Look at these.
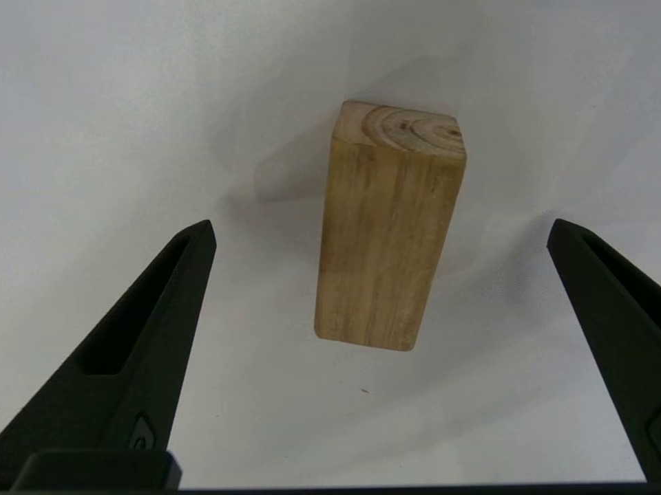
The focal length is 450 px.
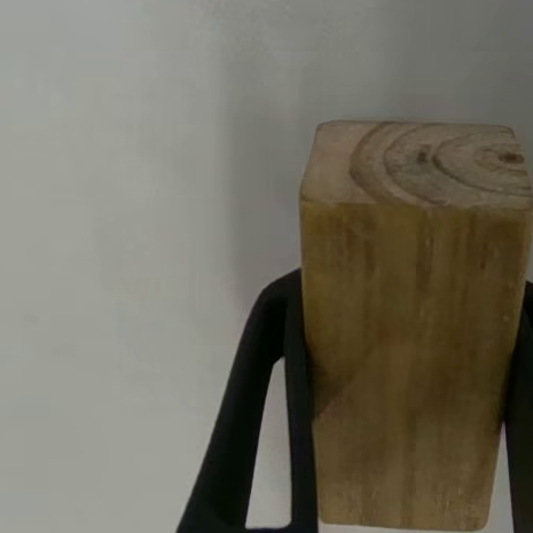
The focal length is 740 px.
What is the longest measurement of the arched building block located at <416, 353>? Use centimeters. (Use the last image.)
Approx. 6.5 centimetres
